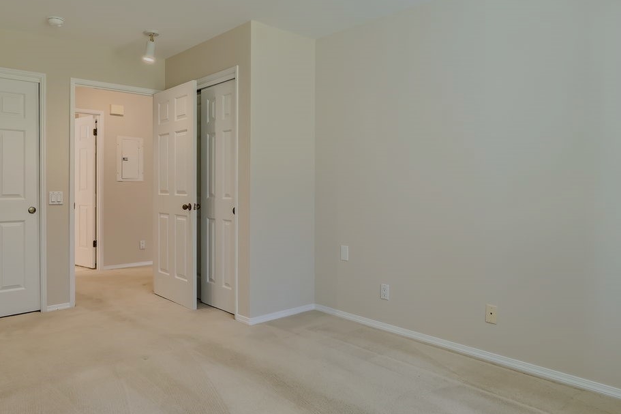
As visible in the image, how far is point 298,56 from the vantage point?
12.9ft

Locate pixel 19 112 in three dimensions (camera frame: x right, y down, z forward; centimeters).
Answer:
(-246, -80, 369)

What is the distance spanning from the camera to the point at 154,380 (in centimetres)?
260

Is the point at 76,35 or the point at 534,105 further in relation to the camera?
the point at 76,35

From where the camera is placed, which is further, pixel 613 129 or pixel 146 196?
pixel 146 196

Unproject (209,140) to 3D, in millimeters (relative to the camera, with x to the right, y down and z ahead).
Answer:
(-921, -604, 4095)

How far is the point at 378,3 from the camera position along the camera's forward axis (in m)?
3.28

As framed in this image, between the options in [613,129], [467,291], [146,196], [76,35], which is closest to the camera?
[613,129]

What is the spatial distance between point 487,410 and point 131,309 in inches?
115

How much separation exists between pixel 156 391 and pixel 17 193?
2.35 metres

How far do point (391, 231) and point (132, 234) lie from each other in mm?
3873

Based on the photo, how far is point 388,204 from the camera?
3.56m

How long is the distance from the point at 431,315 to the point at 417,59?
1.82 m

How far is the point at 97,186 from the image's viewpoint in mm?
5747

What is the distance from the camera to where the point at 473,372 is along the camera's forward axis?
2880 millimetres

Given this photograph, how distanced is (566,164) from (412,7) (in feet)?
5.05

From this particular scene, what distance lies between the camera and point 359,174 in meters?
3.75

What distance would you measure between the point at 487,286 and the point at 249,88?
2234 mm

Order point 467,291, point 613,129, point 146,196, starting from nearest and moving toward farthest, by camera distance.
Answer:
point 613,129 → point 467,291 → point 146,196

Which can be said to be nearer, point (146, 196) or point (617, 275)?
point (617, 275)

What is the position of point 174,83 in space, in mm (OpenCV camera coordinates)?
(-1360, -1229, 4437)

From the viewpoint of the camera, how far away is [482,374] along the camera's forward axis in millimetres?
2846

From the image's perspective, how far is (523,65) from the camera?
2.86 m
